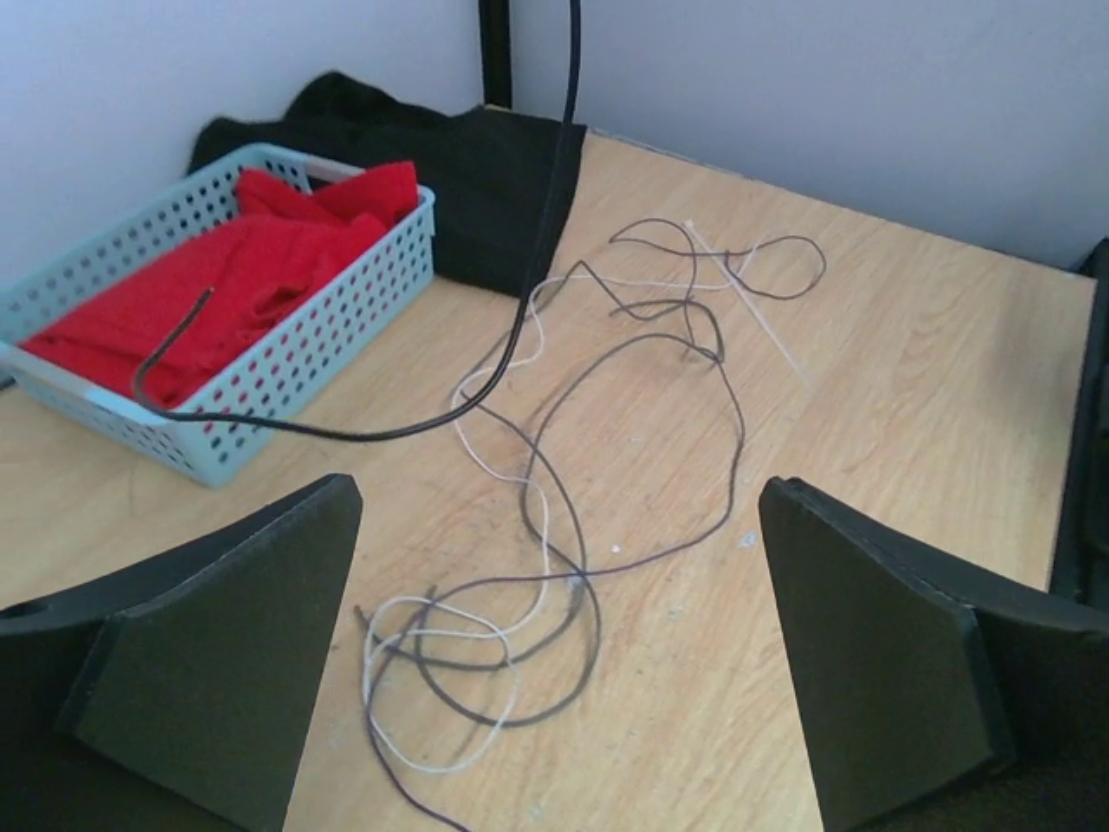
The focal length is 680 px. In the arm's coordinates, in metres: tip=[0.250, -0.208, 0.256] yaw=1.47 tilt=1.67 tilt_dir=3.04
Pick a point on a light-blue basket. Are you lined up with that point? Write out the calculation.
Light-blue basket: at (283, 371)
Spot straight below the gripper: (551, 821)
Gap right in the picture ~ -0.186 m
Gap up in the picture ~ 0.261 m
Picture right, in the arm's axes = (cos(yaw), sin(yaw)) = (cos(1.47), sin(1.47)) = (0.101, 0.995)
Picture up, in the arm's axes = (-sin(yaw), cos(yaw)) = (-0.995, 0.101)
Move = gap right * picture right + gap up * picture up = -0.186 * (0.101, 0.995) + 0.261 * (-0.995, 0.101) = (-0.278, -0.159) m
New position = tip + move = (0.250, -0.208) + (-0.278, -0.159) = (-0.028, -0.367) m
Distance to move = sqrt((-0.278)**2 + (-0.159)**2) = 0.320 m
Lined up (within 0.02 m)? 0.320 >= 0.02, so no
